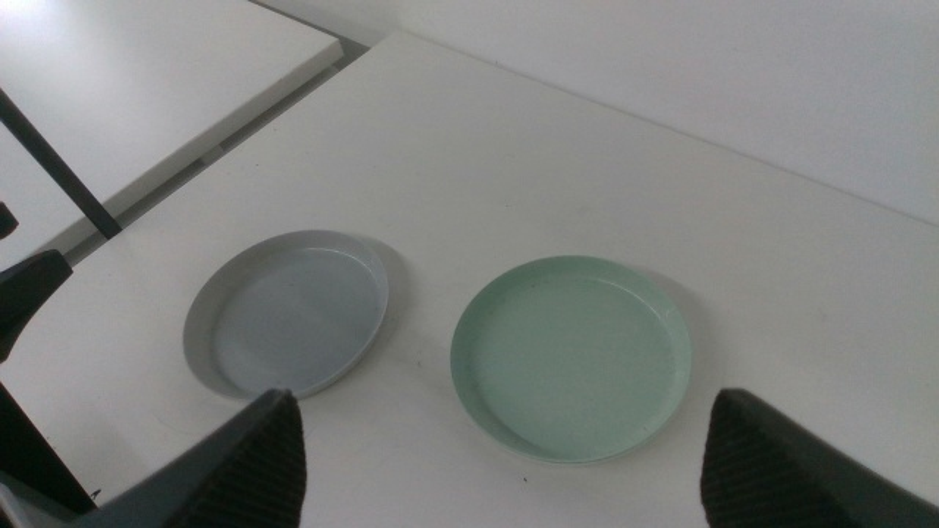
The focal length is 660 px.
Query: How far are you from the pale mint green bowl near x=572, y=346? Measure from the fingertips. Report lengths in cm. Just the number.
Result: 42.2
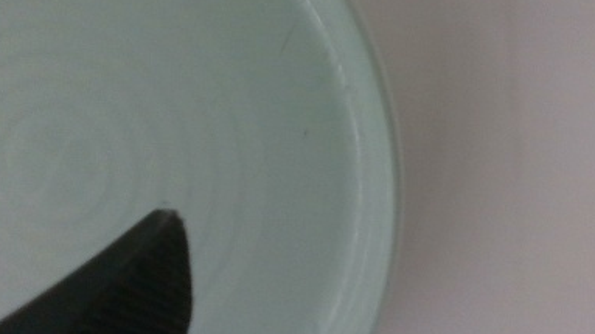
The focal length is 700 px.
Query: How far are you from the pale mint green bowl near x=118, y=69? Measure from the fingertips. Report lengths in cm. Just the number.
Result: 9.9
